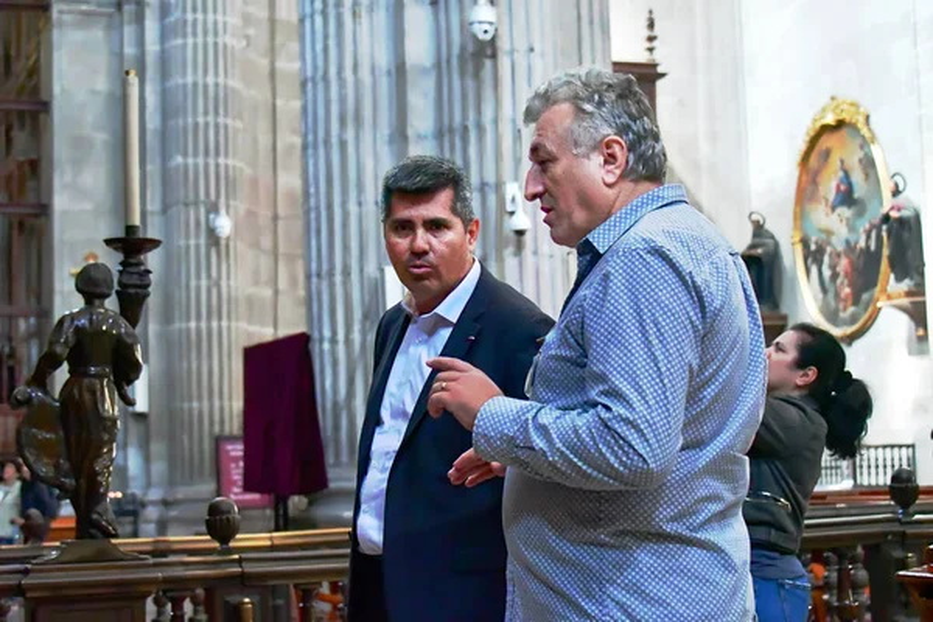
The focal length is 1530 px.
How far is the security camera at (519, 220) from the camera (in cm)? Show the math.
Opposite edges: (510, 213), (527, 232)
Actual size: about 12.6 cm
Size in pixels = sqrt((527 - 510)^2 + (232 - 213)^2) = 25 px
Depth = focal length * actual size / size in pixels = 1530 * 12.6 / 25 = 771.1 cm
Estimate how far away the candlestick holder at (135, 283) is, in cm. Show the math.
Opposite edges: (138, 227), (119, 311)
Actual size: about 28.0 cm
Size in pixels = sqrt((138 - 119)^2 + (311 - 227)^2) = 86 px
Depth = focal length * actual size / size in pixels = 1530 * 28.0 / 86 = 498.1 cm
